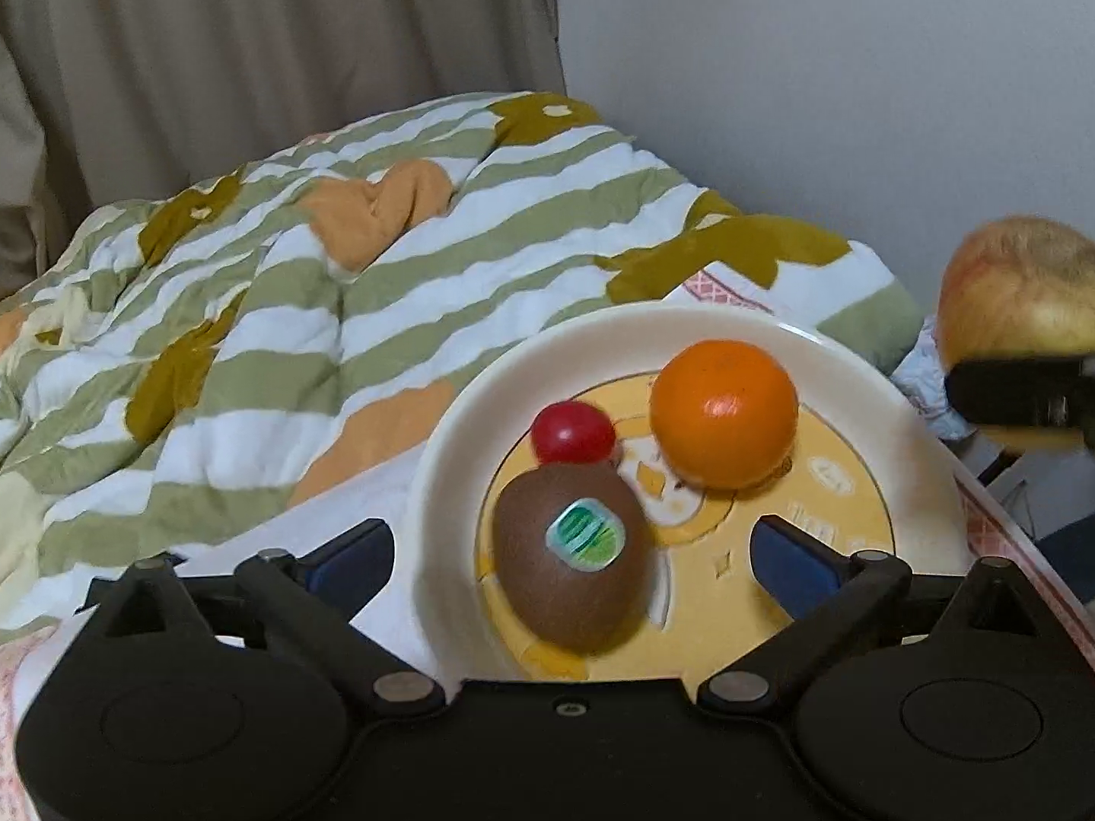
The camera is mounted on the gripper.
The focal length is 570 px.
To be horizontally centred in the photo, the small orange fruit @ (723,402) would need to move left.
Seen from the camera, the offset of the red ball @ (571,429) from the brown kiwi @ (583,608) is 0.004 m to the left, 0.051 m up and 0.052 m forward.
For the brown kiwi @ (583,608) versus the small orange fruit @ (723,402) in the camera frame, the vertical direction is down.
